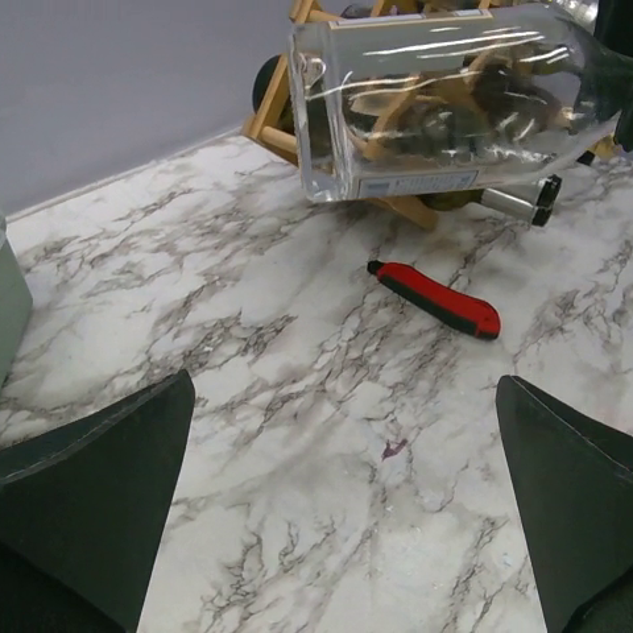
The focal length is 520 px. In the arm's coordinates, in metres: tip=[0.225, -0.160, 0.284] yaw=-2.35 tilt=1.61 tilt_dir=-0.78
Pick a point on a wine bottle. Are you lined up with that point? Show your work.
Wine bottle: at (478, 99)
Spot straight below the gripper: (341, 616)
Offset right in the picture ≈ 0.063 m
Offset up in the picture ≈ 0.169 m
Picture right, in the arm's axes = (cos(yaw), sin(yaw)) = (cos(-2.35), sin(-2.35)) = (-0.703, -0.711)
Picture up, in the arm's axes = (-sin(yaw), cos(yaw)) = (0.711, -0.703)
Move = offset right · picture right + offset up · picture up = 0.063 · (-0.703, -0.711) + 0.169 · (0.711, -0.703) = (0.076, -0.164) m
Target = tip + move = (0.225, -0.160) + (0.076, -0.164) = (0.301, -0.324) m
Length of the move = √(0.076² + (-0.164)²) = 0.181 m
Lined up (within 0.02 m)? 0.181 ≥ 0.02, so no
